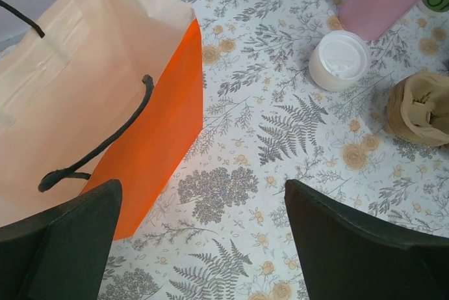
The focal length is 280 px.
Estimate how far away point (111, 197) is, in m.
0.132
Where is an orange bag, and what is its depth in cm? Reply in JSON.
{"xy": [58, 94], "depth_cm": 27.3}
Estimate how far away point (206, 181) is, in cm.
45.9
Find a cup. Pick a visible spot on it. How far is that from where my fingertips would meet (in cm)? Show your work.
Where the fingertips would meet: pixel (204, 182), depth ≈ 14.9 cm
Cup: pixel (340, 60), depth ≈ 47.4 cm
Forward = object depth - fingertip depth = 47.4 - 14.9 = 32.5 cm
Right of the fingertips ≈ 22.7 cm
Down from the fingertips ≈ -16.5 cm
Distance = √(forward² + right² + down²) = √(32.5² + 22.7² + (-16.5)²) = 42.9 cm
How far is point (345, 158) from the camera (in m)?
0.478
